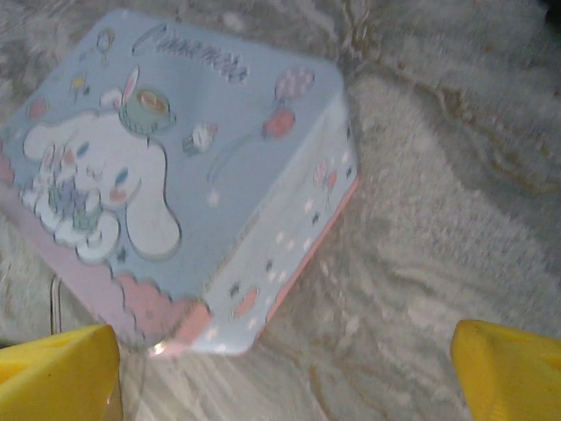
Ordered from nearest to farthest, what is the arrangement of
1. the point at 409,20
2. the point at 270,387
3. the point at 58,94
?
the point at 270,387
the point at 58,94
the point at 409,20

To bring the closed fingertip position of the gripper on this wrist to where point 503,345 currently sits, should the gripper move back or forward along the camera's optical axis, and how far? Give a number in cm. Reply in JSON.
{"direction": "back", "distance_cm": 1.9}

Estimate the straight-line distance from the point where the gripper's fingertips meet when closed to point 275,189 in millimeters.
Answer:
52

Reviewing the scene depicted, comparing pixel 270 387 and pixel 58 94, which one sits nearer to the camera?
pixel 270 387

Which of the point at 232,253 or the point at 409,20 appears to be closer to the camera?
the point at 232,253

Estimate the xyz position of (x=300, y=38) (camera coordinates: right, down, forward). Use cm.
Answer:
(1.4, -12.9, 25.7)

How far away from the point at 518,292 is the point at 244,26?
268mm

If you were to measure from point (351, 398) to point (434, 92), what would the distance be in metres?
0.172

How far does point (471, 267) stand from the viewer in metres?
0.158

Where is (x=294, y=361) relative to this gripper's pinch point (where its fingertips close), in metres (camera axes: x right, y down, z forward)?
(0.005, 0.038, 0.072)

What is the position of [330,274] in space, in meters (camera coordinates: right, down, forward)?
(0.025, 0.033, 0.178)

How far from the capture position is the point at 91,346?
0.083 m

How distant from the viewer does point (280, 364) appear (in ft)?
0.548

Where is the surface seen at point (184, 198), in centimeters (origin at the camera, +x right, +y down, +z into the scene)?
(-3.7, -0.4, 13.1)

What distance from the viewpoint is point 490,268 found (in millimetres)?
155

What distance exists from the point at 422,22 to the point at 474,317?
7.43 inches

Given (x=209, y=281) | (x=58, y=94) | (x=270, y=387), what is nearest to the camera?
(x=209, y=281)

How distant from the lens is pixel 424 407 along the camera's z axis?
0.142 meters

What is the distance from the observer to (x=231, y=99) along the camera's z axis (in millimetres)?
143

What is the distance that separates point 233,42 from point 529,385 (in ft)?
0.528

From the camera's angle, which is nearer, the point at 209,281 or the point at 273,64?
the point at 209,281

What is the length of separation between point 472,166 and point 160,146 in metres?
0.154

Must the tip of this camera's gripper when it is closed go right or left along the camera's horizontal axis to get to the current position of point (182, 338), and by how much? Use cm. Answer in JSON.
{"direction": "left", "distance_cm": 3.5}

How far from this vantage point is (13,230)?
269 mm

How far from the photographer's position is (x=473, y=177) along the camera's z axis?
174 millimetres

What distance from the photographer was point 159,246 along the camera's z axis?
12.6 centimetres

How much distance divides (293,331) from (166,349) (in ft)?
0.248
